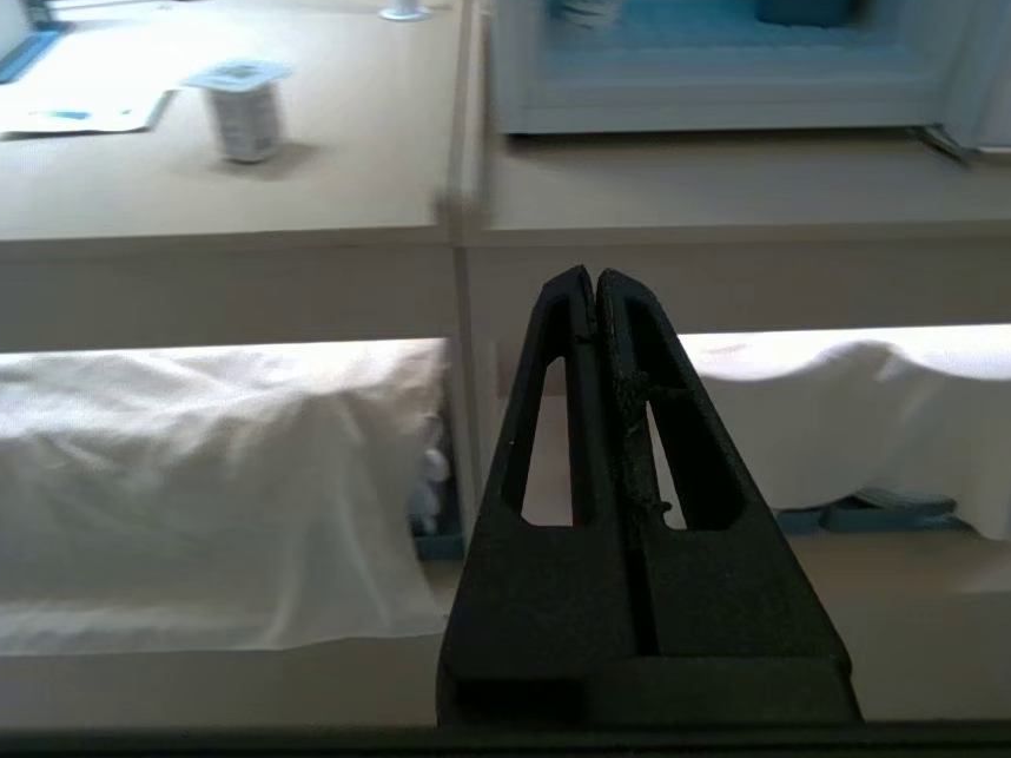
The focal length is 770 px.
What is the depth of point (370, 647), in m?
0.869
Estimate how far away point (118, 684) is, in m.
0.878
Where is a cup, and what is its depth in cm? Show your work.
Position in the image: (245, 109)
Edge pixels: (226, 160), (238, 60)
Size in pixels = √((238 − 226)² + (160 − 60)²) = 101 px
True size ≈ 7.5 cm
Depth = focal length × true size / size in pixels = 770 × 7.5 / 101 = 57.2 cm
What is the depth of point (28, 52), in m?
0.805
